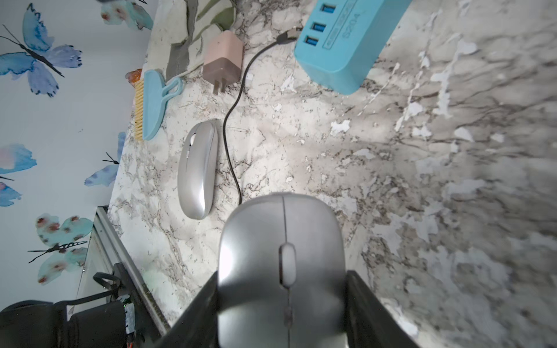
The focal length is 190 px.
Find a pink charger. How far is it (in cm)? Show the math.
Pixel: (222, 61)
Edge pixels: (203, 60), (242, 64)
Size in pixels = sqrt((242 - 203)^2 + (64 - 60)^2) = 39 px
Real size ≈ 4.5 cm
Distance from the camera = focal length * real size / size in pixels = 190 * 4.5 / 39 = 21.9 cm
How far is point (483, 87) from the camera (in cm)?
10.7
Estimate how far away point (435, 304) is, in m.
0.108
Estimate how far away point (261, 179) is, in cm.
19.2
